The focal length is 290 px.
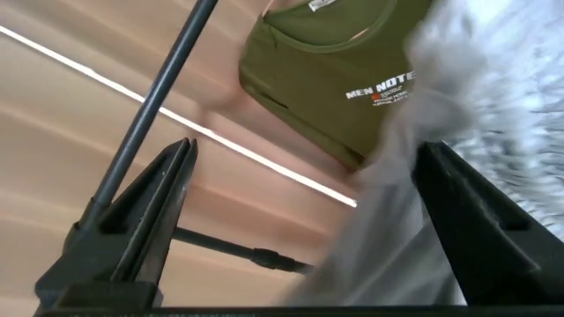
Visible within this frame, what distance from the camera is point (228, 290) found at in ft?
2.274

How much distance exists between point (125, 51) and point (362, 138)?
529 millimetres

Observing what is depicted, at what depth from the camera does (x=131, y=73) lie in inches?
18.35

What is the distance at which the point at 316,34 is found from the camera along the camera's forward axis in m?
0.492

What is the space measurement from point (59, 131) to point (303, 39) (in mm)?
418

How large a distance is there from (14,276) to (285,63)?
1.864 feet

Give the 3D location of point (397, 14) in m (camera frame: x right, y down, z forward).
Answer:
(0.174, -0.213, 0.429)

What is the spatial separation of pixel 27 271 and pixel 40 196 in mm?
123

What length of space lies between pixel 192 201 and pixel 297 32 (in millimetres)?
380

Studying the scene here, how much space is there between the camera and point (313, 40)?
500 millimetres

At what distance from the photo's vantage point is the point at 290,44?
0.512 metres

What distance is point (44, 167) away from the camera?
17.51 inches

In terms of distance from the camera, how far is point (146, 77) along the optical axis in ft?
1.572

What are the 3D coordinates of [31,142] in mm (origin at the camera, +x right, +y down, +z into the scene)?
(-371, -22, 424)

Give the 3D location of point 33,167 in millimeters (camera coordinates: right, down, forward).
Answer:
(-379, 16, 436)

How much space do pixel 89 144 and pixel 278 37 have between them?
36.1 cm

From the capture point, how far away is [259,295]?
0.762 meters

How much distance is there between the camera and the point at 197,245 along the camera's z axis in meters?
0.611
